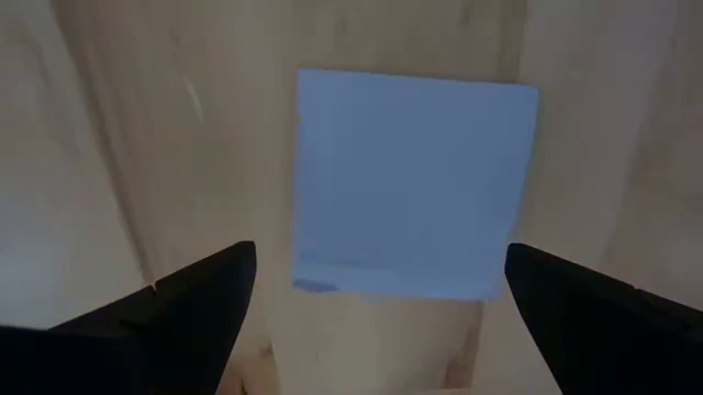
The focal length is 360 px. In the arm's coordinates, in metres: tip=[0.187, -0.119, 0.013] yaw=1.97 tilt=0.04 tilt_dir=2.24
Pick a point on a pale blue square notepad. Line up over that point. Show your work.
Pale blue square notepad: pixel (412, 180)
Going straight down, the gripper lands at: (378, 228)
Error right in the picture ≈ 0.011 m
Error up in the picture ≈ 0.019 m
Picture right, in the arm's axes = (cos(yaw), sin(yaw)) = (cos(1.97), sin(1.97)) = (-0.389, 0.921)
Picture up, in the arm's axes = (-sin(yaw), cos(yaw)) = (-0.921, -0.389)
Move = error right × picture right + error up × picture up = 0.011 × (-0.389, 0.921) + 0.019 × (-0.921, -0.389) = (-0.022, 0.003) m
Goal = tip + move = (0.187, -0.119) + (-0.022, 0.003) = (0.165, -0.116) m
Length of the move = √((-0.022)² + 0.003²) = 0.022 m
Lined up already (within 0.02 m)? 0.022 ≥ 0.02, so no
